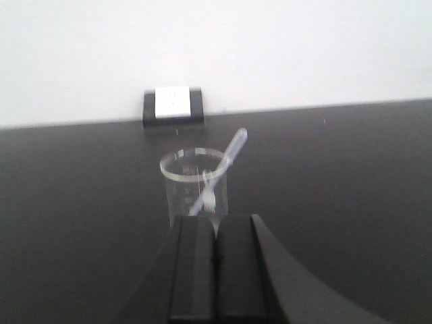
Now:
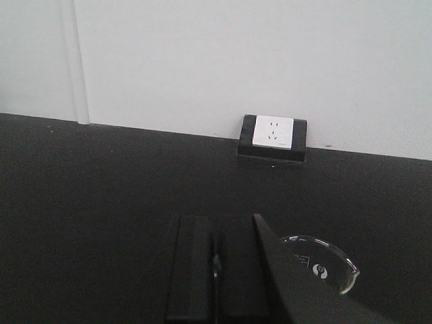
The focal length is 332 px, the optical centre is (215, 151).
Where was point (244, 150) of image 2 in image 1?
[149, 124]
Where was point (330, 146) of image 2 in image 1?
[224, 108]
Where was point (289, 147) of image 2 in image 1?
[188, 114]
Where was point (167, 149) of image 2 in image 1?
[72, 134]
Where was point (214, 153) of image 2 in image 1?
[120, 130]
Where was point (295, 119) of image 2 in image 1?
[190, 88]
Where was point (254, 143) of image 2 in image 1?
[156, 116]
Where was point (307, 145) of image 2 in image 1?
[204, 110]
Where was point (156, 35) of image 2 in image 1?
[41, 24]
